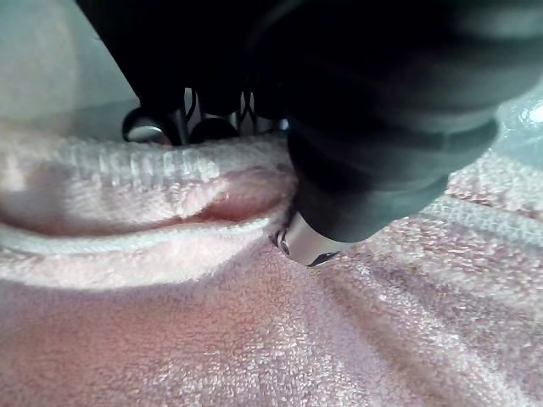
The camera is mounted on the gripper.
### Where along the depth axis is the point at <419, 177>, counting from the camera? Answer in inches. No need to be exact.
3 inches

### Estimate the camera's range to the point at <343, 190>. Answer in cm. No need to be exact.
8 centimeters

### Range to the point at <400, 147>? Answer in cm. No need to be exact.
6 centimeters

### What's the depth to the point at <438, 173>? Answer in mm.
74 millimeters

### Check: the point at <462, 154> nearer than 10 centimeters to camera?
yes

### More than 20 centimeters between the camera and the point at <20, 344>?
no

